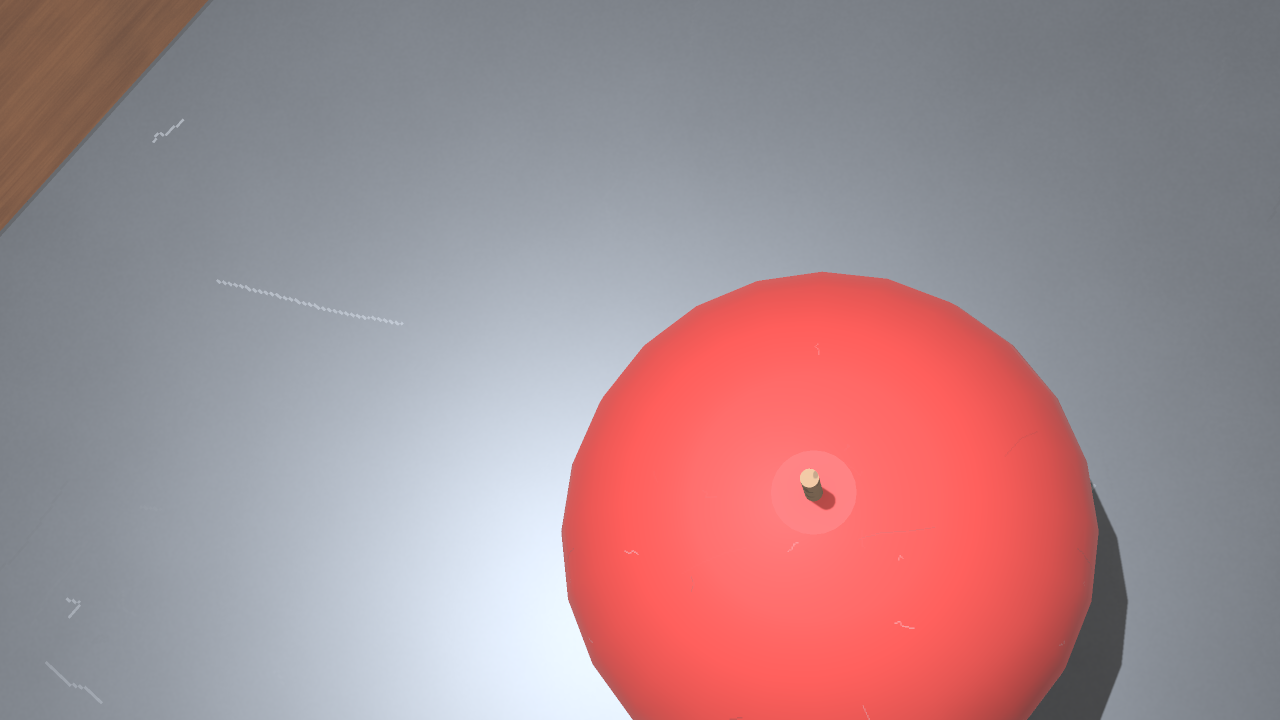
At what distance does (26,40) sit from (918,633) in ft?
2.26

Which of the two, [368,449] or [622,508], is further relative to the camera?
[368,449]

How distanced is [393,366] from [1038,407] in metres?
0.13

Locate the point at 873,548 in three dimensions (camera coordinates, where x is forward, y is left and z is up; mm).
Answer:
(279, -31, -25)

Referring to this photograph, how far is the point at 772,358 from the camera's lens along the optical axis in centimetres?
29.1

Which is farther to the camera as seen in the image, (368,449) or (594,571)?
(368,449)

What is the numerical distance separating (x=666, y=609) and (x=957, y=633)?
0.04m

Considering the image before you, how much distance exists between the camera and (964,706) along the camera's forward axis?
287 millimetres

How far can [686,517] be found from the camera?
285 millimetres

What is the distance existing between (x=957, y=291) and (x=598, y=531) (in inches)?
3.79

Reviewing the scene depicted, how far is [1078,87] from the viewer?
0.37 meters

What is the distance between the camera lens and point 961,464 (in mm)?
283

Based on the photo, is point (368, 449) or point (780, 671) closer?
point (780, 671)

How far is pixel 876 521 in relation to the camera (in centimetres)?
28.0

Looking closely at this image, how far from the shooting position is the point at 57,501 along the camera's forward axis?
0.37 meters

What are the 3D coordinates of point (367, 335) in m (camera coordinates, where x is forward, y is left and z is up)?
(0.374, 0.049, 0.004)

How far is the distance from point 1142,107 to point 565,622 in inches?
5.34

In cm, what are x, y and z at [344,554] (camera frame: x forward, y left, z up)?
(36.5, 5.2, -3.4)

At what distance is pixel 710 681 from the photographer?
286 millimetres

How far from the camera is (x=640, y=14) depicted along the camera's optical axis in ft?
1.25

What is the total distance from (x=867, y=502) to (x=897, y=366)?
2.1 centimetres
